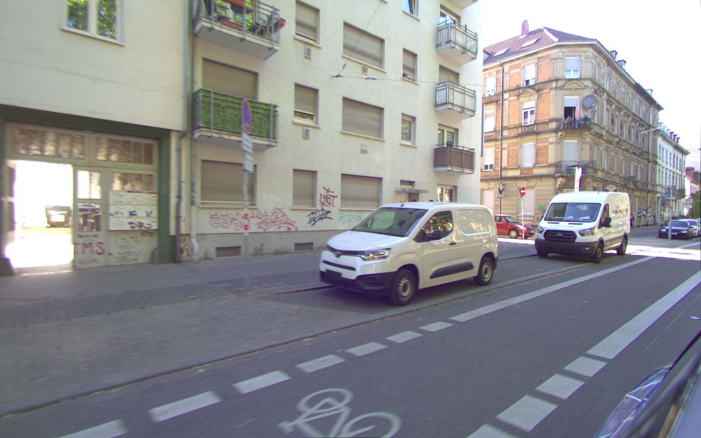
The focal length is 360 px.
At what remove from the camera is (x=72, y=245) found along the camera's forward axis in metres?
8.61

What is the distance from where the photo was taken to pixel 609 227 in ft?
42.1

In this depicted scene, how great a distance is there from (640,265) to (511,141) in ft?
78.8

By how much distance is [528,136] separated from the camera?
105ft

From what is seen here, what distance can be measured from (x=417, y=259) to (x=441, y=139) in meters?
12.4

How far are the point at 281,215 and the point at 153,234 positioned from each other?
372 cm

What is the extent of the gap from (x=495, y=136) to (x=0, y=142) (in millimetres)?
34649

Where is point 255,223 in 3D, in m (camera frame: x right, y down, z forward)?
(-2.79, 0.24, 11.17)

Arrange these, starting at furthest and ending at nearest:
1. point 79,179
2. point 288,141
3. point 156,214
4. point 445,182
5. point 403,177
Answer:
1. point 445,182
2. point 403,177
3. point 288,141
4. point 156,214
5. point 79,179

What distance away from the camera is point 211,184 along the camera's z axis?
1044 cm

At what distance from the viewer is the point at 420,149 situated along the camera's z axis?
16130 mm

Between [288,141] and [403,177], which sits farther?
[403,177]

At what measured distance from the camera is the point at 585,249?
1201cm

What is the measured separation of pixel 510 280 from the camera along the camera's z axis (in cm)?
847

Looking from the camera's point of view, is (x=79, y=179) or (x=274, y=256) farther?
(x=274, y=256)

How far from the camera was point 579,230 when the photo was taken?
1221 centimetres

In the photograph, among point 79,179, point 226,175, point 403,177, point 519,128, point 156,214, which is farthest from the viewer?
point 519,128

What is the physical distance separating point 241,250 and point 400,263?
6.25 m

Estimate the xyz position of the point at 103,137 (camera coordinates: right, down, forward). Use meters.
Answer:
(-6.00, -1.84, 8.96)

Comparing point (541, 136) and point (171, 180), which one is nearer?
point (171, 180)

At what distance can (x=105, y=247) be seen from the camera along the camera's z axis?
9.04 metres

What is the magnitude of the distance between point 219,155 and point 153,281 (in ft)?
14.2

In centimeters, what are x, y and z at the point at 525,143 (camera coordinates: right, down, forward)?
(1597, -606, 3225)
